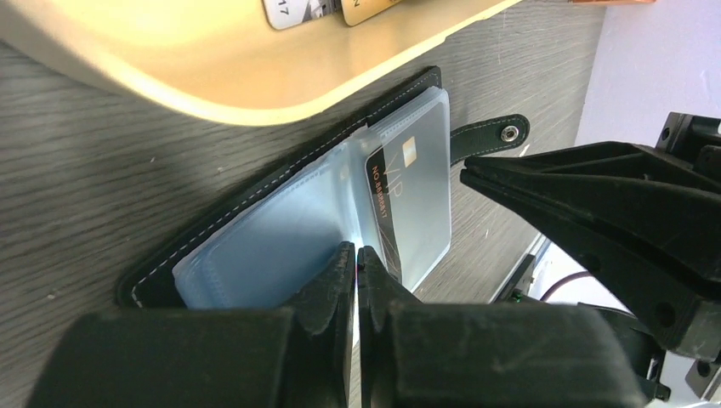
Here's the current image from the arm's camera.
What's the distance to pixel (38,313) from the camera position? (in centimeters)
It's roughly 7.6 cm from the lens.
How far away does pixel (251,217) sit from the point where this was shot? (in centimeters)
It's 10.3 cm away.
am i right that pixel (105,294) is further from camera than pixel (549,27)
No
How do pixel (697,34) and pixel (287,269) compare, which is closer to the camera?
Pixel (287,269) is closer.
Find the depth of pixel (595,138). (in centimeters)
56.1 cm from the camera.
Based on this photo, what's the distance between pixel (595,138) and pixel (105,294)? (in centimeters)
My estimate is 64.8 cm.
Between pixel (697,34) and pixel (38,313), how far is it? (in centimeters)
Somewhere around 67.6 cm.
